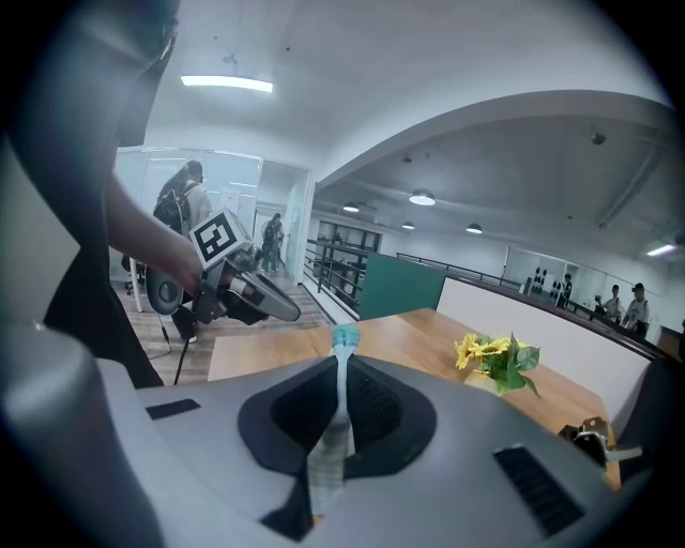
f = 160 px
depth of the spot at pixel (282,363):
0.35 m
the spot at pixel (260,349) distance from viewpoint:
0.38 m
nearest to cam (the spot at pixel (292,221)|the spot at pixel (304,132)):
The spot at pixel (304,132)
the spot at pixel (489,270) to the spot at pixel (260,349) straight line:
5.92 m
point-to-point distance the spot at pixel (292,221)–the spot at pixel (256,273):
3.55 m
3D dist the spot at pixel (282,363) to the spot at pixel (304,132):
3.42 m
